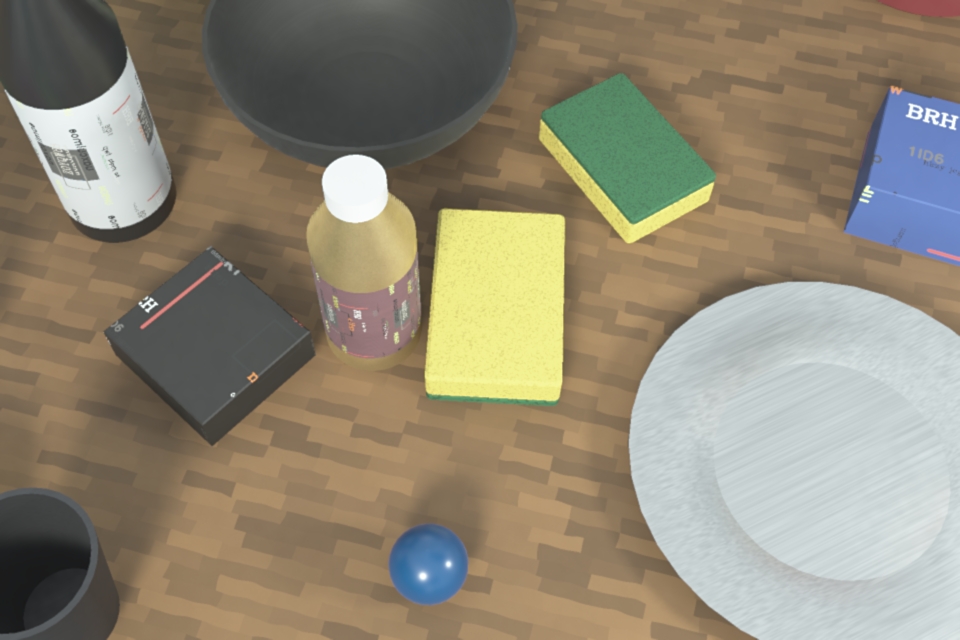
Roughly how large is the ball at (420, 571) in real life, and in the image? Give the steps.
Actual size ~ 3.8 cm
Edges: (400, 592), (456, 536)
Size in pixels = sqrt((456 - 400)**2 + (592 - 536)**2) = 79 px
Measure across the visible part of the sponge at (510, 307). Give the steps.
Actual size ~ 7.3 cm
Edges: (431, 304), (562, 310)
Size in pixels = sqrt((562 - 431)**2 + (310 - 304)**2) = 131 px
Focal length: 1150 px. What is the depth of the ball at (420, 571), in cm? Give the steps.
Depth = focal length * actual size / size in pixels = 1150 * 3.8 / 79 = 55.3 cm
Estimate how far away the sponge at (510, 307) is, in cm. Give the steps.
Depth = focal length * actual size / size in pixels = 1150 * 7.3 / 131 = 64.1 cm
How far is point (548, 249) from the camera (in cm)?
66.1
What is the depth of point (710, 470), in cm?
61.7
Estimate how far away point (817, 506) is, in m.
0.608
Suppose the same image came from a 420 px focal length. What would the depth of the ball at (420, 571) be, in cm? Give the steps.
Depth = focal length * actual size / size in pixels = 420 * 3.8 / 79 = 20.2 cm
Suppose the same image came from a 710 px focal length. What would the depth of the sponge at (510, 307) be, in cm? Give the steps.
Depth = focal length * actual size / size in pixels = 710 * 7.3 / 131 = 39.6 cm
